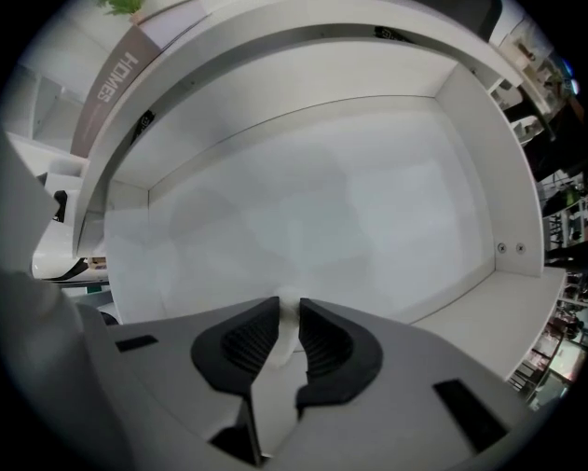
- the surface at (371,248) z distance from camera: 12.6 cm.
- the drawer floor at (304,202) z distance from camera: 13.8 cm.
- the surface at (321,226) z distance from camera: 13.5 cm.
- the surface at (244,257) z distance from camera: 14.9 cm.
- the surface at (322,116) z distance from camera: 13.3 cm.
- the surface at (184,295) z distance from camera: 16.7 cm.
